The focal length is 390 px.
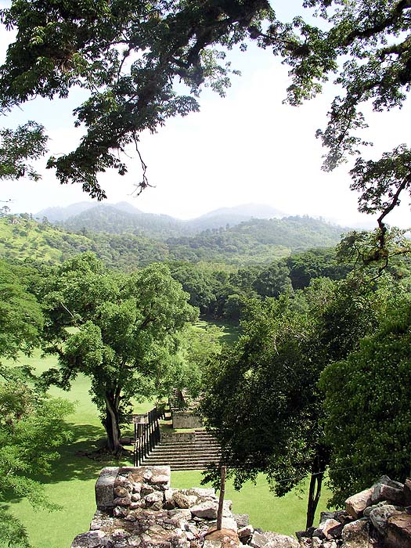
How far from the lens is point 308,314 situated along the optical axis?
12.3 meters

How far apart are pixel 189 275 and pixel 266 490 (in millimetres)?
62567

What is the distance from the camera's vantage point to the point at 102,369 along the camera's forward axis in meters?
15.5

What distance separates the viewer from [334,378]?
8.24 meters

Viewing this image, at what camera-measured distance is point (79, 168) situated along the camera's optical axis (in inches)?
308

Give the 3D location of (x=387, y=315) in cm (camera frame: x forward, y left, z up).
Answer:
(869, -406, -92)

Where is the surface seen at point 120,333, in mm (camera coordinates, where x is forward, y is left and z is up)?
(15977, 3508, -2430)

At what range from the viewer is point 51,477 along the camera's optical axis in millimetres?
15070

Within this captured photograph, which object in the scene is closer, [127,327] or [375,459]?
[375,459]

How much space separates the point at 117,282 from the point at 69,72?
1258cm

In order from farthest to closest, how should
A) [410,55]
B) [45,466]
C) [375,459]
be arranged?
[45,466] > [410,55] > [375,459]

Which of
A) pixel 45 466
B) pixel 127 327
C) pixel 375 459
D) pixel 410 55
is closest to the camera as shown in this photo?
pixel 375 459

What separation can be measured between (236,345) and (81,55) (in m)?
8.70

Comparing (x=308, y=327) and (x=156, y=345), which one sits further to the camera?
(x=156, y=345)

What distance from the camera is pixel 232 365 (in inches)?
455

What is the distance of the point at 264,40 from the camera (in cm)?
879

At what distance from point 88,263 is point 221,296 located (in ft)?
165

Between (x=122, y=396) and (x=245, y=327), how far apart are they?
8559mm

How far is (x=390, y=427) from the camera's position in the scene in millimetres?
6848

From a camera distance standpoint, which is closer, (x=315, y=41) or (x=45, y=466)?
(x=315, y=41)

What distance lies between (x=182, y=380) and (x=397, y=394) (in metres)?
11.2

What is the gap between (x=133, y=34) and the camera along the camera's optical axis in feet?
26.2

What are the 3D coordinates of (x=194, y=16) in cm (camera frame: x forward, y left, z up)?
(797, 22, 529)
